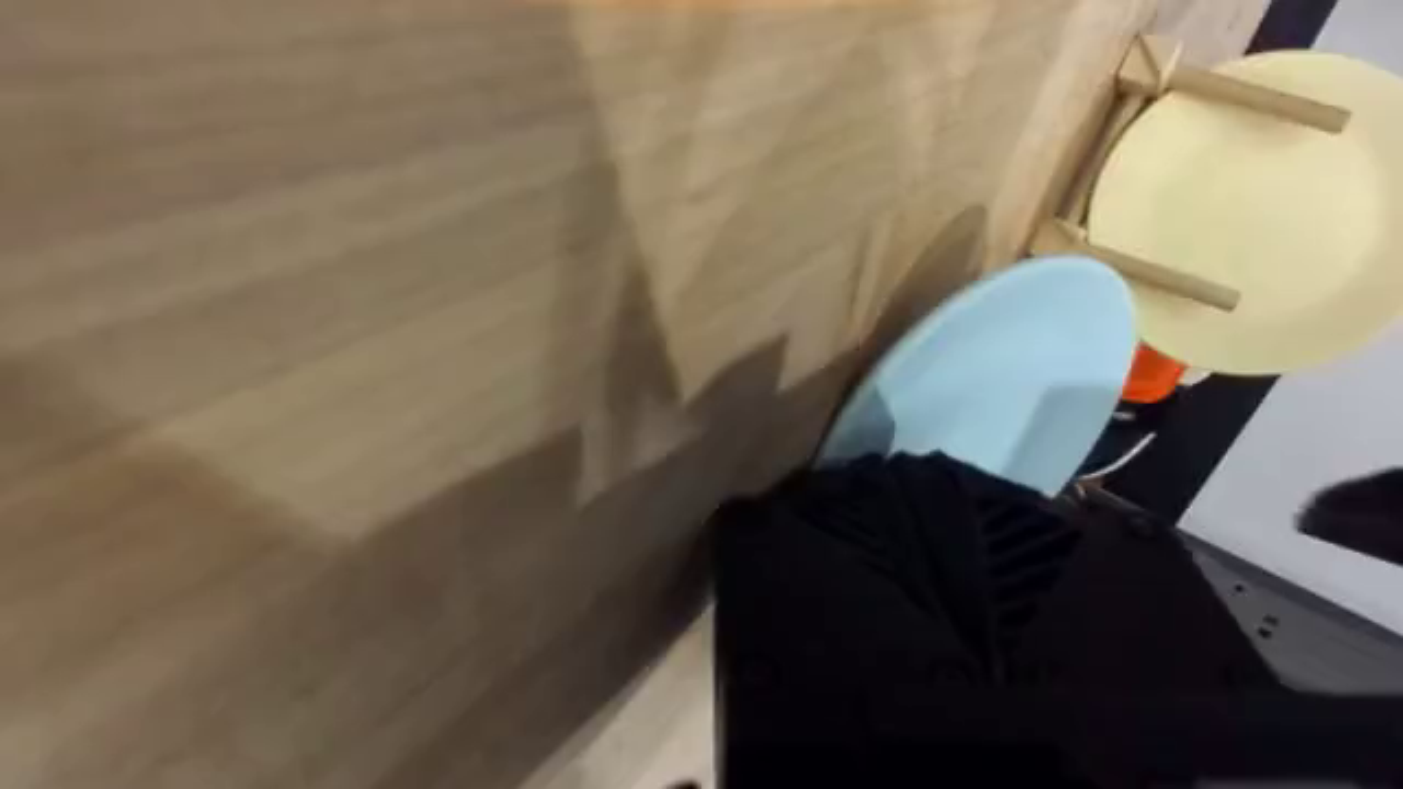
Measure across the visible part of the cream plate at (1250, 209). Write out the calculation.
Actual size ≈ 11.2 cm
Edges: (1246, 58), (1246, 373)
Size in pixels = 373 − 58 = 315 px
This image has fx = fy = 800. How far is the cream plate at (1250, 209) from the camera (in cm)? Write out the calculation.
Depth = focal length × actual size / size in pixels = 800 × 11.2 / 315 = 28.4 cm
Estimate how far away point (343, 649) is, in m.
0.08
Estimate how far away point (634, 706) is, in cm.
16.8
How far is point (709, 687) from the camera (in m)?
0.22
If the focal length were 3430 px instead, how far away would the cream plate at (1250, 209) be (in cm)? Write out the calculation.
Depth = focal length × actual size / size in pixels = 3430 × 11.2 / 315 = 122.0 cm
